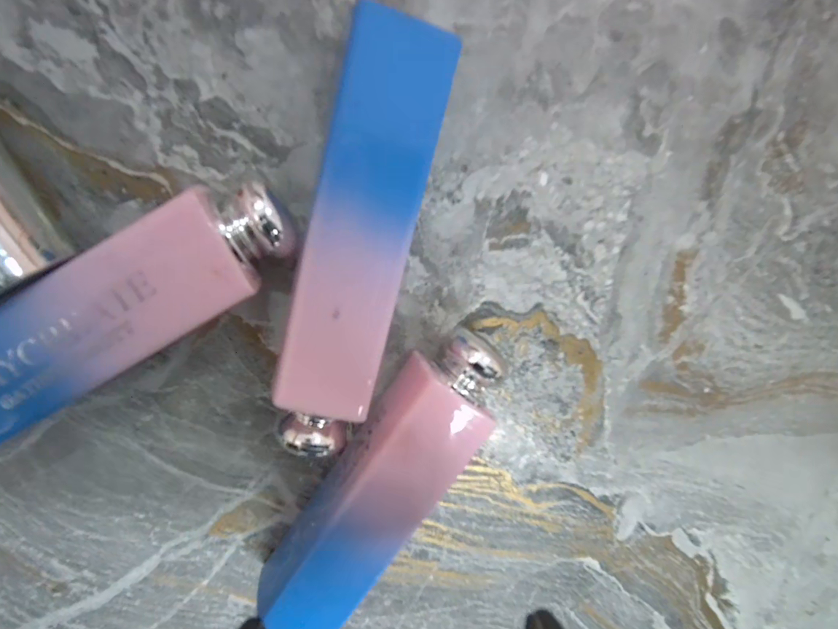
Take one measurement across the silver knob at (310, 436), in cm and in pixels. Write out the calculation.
True span ≈ 1.4 cm
Opposite edges: (278, 430), (345, 443)
Span in pixels = sqrt((345 - 278)^2 + (443 - 430)^2) = 68 px
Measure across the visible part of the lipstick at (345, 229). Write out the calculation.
True span ≈ 1.8 cm
Opposite edges: (310, 222), (410, 244)
Span in pixels = sqrt((410 - 310)^2 + (244 - 222)^2) = 102 px
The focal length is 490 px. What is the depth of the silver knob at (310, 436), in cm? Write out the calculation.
Distance = focal length * true span / span in pixels = 490 * 1.4 / 68 = 10.1 cm
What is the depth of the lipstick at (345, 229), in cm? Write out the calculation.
Distance = focal length * true span / span in pixels = 490 * 1.8 / 102 = 8.6 cm
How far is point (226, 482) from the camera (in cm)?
11.9
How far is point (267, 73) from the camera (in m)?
0.09
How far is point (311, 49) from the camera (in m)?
0.09
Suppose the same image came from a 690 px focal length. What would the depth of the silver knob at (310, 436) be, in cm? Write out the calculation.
Distance = focal length * true span / span in pixels = 690 * 1.4 / 68 = 14.2 cm
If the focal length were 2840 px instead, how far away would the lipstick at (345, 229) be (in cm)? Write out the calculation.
Distance = focal length * true span / span in pixels = 2840 * 1.8 / 102 = 50.1 cm
